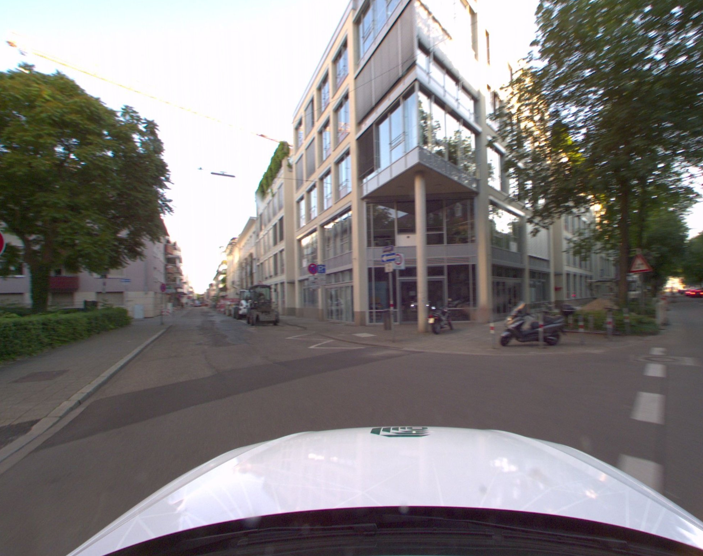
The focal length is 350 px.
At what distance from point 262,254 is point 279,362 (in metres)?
40.1

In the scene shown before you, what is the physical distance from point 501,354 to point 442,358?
1814 millimetres

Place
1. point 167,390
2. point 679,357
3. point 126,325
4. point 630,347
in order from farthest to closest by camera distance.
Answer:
point 126,325, point 630,347, point 679,357, point 167,390

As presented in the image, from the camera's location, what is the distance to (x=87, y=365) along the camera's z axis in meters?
10.0

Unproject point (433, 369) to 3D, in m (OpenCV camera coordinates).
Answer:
(1.82, 1.96, 7.33)

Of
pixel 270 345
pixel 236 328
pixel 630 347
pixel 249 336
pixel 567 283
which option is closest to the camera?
pixel 630 347

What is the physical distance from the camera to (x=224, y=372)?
806 centimetres

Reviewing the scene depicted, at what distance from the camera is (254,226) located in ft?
176

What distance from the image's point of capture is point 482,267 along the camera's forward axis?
17.0 meters

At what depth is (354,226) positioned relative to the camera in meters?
18.7

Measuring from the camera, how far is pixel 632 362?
23.2ft

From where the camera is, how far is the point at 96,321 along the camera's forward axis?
18369mm

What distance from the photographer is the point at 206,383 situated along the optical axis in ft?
23.2

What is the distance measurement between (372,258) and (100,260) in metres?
13.0

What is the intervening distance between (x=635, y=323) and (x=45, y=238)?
32.7m

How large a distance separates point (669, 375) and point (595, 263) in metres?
42.6

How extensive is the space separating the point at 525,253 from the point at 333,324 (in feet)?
42.9

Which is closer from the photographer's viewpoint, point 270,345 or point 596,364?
point 596,364

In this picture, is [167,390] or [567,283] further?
[567,283]

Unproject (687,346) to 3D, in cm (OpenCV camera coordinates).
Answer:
(982, 194, 894)

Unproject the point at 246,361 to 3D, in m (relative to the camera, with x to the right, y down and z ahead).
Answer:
(-2.65, 2.16, 9.39)

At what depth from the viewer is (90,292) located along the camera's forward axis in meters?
37.2

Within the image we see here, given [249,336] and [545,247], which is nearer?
[249,336]
